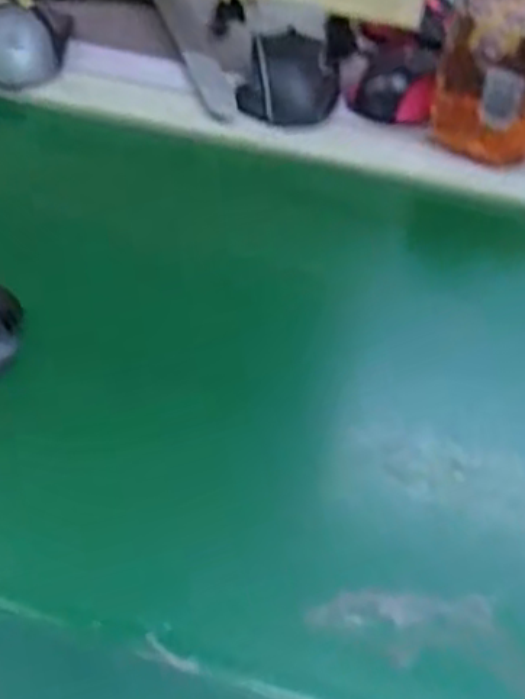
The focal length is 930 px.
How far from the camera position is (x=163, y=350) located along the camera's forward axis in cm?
75.3

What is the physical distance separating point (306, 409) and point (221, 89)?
10.03 inches

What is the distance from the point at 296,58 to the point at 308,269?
15.8 cm

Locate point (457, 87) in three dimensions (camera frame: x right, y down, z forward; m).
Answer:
(0.132, -0.175, 0.660)

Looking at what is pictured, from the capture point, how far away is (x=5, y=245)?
0.719m

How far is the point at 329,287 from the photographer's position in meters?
0.720

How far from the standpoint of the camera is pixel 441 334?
717 mm

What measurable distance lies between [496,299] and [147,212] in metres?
0.263

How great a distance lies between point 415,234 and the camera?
0.680 m

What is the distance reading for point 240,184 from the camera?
69.3cm

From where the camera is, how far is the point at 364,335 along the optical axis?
2.400 feet

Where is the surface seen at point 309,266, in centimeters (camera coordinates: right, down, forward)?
(3.5, -6.1, 71.4)

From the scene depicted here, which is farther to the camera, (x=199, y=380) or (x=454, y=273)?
(x=199, y=380)

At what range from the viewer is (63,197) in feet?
2.303

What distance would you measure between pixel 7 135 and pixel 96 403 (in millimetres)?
219

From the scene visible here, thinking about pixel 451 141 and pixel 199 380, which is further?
pixel 199 380

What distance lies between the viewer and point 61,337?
0.744m

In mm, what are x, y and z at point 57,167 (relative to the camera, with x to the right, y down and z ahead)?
(-151, -132, 700)

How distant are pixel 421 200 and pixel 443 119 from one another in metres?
0.063

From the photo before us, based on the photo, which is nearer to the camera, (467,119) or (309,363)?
(467,119)

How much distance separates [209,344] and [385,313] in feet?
0.460
